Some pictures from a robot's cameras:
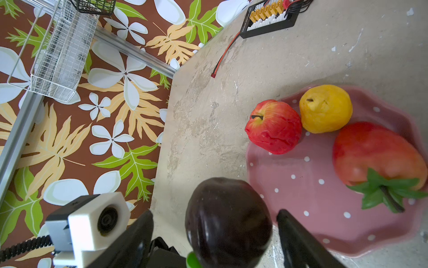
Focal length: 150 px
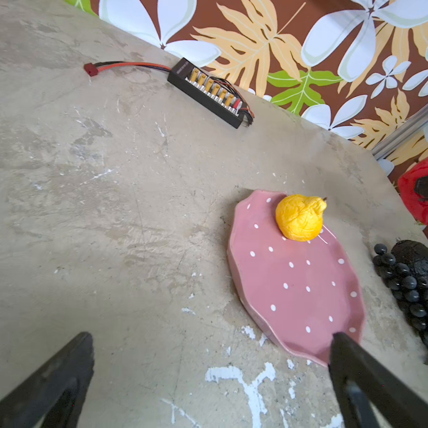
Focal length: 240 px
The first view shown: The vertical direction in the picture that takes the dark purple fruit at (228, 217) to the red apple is up.
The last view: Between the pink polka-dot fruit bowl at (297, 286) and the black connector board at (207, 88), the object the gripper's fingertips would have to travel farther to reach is the black connector board.
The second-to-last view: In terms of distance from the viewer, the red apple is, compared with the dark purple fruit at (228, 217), farther.
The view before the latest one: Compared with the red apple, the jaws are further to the left in the image.
